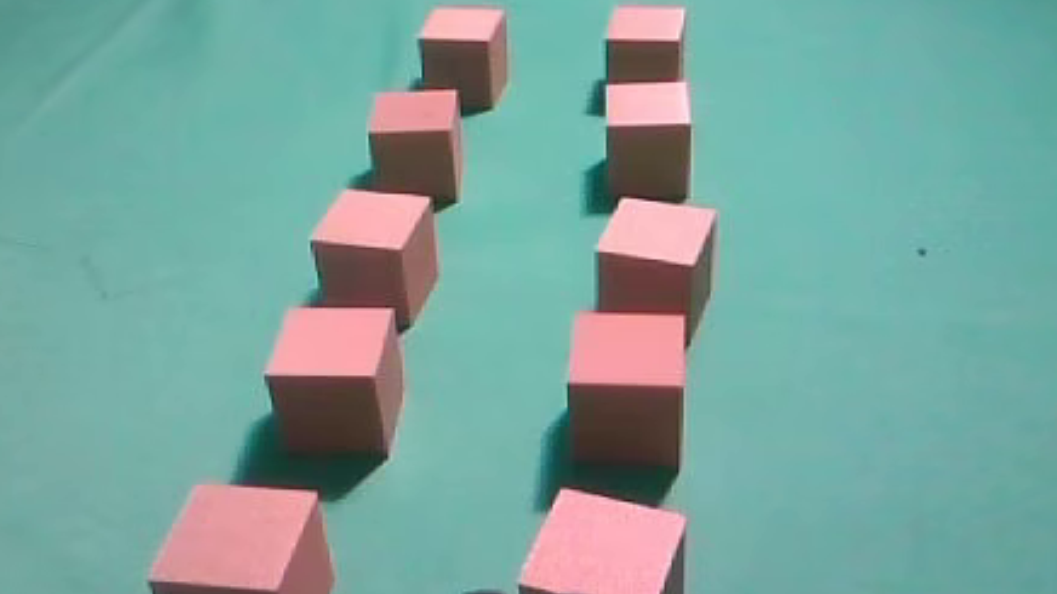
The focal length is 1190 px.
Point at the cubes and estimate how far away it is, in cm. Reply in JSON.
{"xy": [624, 386], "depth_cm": 29.8}
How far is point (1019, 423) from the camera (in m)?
0.321
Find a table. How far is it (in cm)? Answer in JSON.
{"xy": [1007, 517], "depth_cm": 29.4}
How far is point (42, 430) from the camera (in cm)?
33.5
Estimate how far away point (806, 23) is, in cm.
53.1
